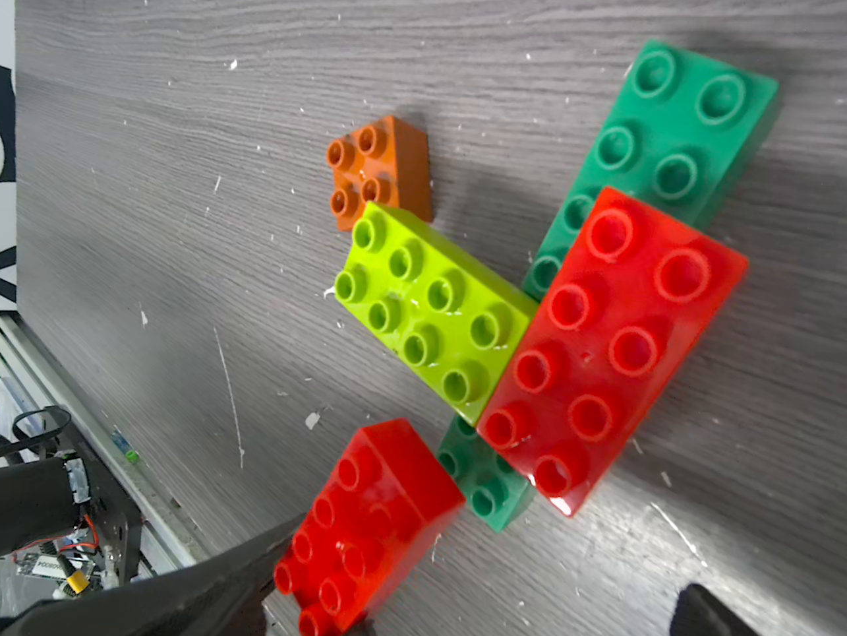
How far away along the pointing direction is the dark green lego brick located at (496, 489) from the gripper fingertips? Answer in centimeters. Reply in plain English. The forward distance from the fingertips along the tool axis to the dark green lego brick located at (496, 489) is 3.6 cm.
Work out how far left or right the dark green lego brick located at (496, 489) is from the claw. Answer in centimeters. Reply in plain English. Lining my fingers up with the dark green lego brick located at (496, 489) takes a sideways move of 0.5 cm to the right.
